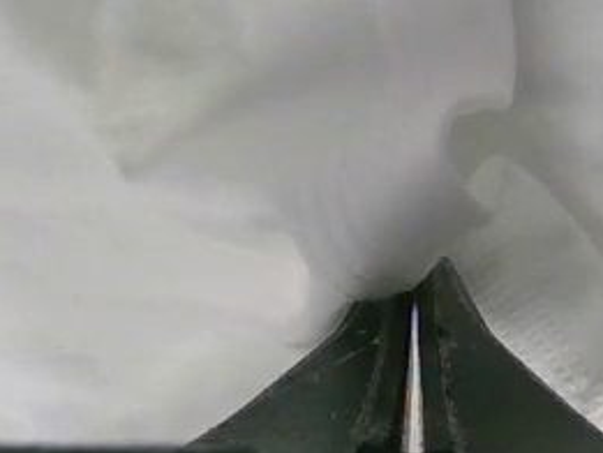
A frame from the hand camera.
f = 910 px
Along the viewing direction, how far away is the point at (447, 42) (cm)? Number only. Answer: 12.8
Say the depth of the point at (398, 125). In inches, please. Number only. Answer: 5.4
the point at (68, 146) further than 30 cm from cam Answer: No.
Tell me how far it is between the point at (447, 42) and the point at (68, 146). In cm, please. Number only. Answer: 6.7
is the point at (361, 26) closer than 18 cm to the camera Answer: Yes.
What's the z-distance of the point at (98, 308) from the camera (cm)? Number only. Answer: 17.9
